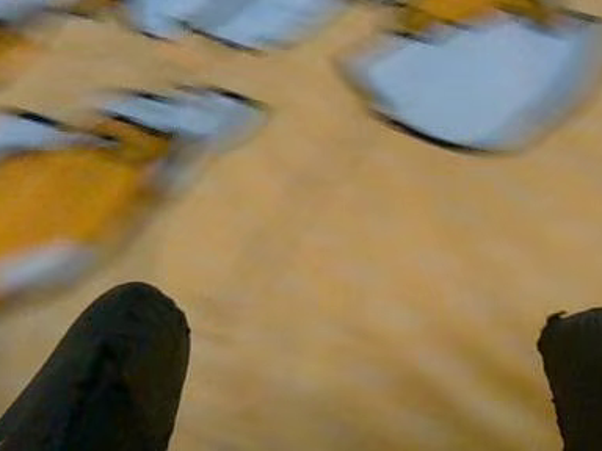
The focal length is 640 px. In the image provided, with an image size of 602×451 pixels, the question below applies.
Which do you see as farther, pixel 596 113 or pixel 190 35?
pixel 190 35

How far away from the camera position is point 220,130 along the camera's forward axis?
33.8cm

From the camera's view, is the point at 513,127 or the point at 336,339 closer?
the point at 336,339

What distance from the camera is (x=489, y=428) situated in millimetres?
220

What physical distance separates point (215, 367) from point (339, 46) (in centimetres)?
21.5

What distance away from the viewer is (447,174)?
27.8 centimetres

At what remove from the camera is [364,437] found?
9.08 inches

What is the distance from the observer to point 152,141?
13.34 inches

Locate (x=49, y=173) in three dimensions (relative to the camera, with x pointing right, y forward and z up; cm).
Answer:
(-12.9, 33.3, 2.6)

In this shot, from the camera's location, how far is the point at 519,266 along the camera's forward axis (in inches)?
9.32

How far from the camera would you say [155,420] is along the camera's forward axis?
0.081 m

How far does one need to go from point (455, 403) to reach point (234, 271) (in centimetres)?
10.6

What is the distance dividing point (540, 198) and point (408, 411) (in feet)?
0.333

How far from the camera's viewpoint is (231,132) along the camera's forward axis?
0.335 metres

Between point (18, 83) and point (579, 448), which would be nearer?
point (579, 448)

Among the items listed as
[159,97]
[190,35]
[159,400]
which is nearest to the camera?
[159,400]

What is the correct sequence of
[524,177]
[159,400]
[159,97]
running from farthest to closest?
1. [159,97]
2. [524,177]
3. [159,400]

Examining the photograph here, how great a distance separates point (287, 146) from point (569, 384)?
239 millimetres

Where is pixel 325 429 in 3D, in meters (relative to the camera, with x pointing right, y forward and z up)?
(0.009, 0.235, -0.077)

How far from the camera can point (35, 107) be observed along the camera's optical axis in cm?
38.8

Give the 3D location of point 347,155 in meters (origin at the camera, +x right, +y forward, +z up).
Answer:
(0.022, 0.303, 0.032)

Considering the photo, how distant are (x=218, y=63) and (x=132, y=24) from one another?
10.2 centimetres

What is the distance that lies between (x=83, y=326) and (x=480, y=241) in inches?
7.55
